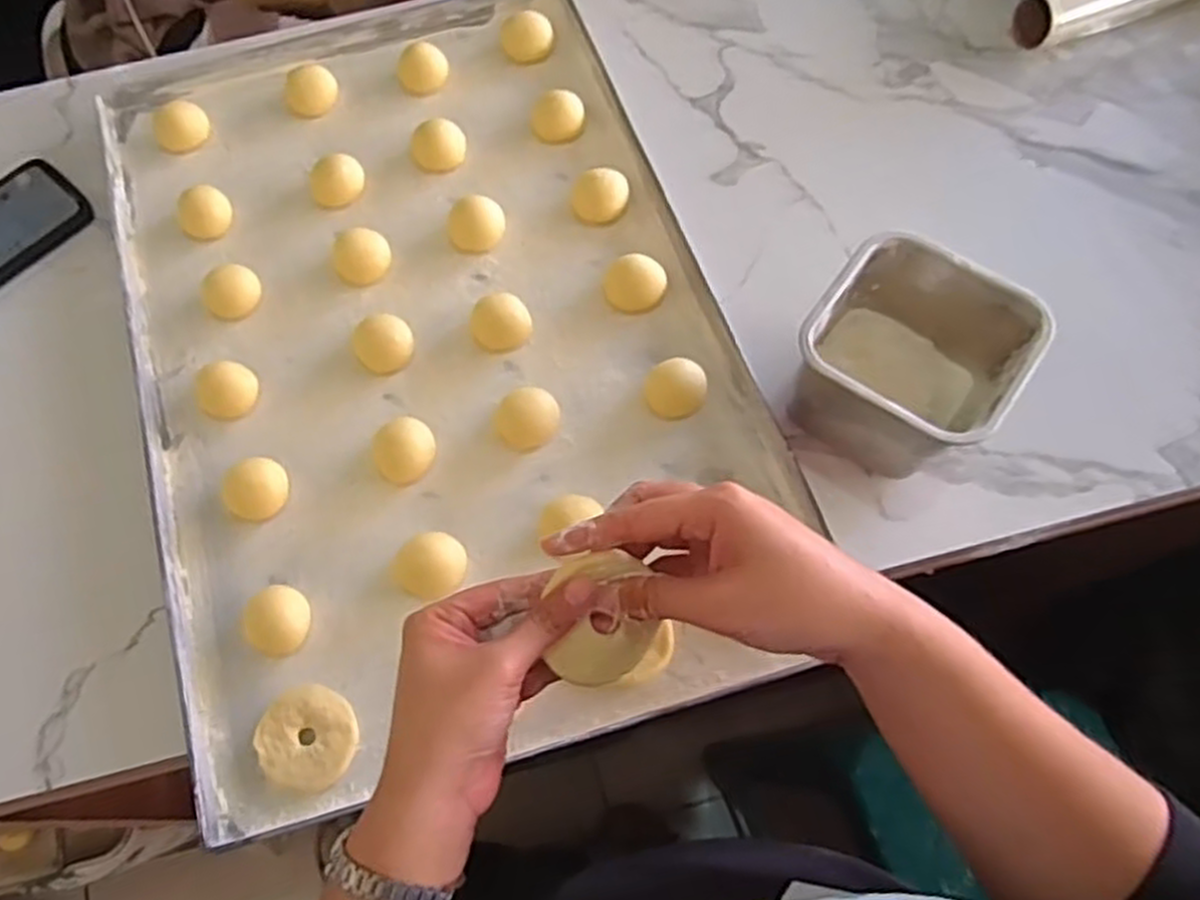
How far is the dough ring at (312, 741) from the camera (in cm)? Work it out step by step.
Endpoints: (304, 685), (304, 797)
Physical size ≈ 6.8 cm
Apparent size = 797 - 685 = 112 px
Focal length ≈ 800 px
Depth = focal length * physical size / apparent size = 800 * 6.8 / 112 = 48.6 cm
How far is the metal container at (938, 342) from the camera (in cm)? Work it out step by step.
Endpoints: (970, 263), (850, 461)
Physical size ≈ 15.0 cm
Apparent size = sqrt((970 - 850)^2 + (461 - 263)^2) = 232 px
Depth = focal length * physical size / apparent size = 800 * 15.0 / 232 = 51.7 cm
